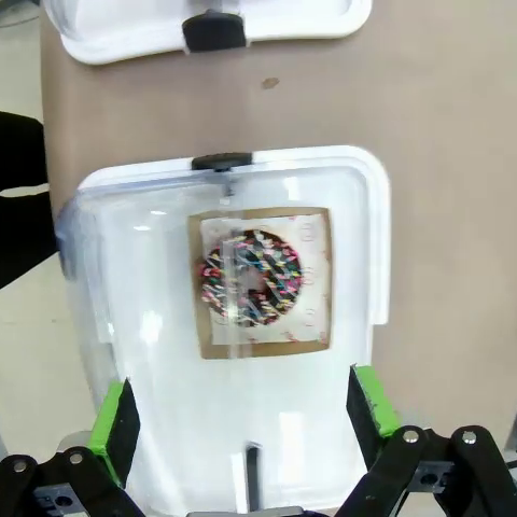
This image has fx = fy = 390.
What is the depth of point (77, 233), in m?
0.37
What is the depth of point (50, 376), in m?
1.50
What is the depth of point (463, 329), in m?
0.40
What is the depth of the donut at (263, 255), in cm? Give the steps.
Real size ≈ 9.2 cm
Opposite edges: (217, 312), (286, 243)
Size in the image = √((286 - 217)² + (312 - 243)²) = 98 px
Distance = focal length × real size / size in the image = 390 × 9.2 / 98 = 36.6 cm
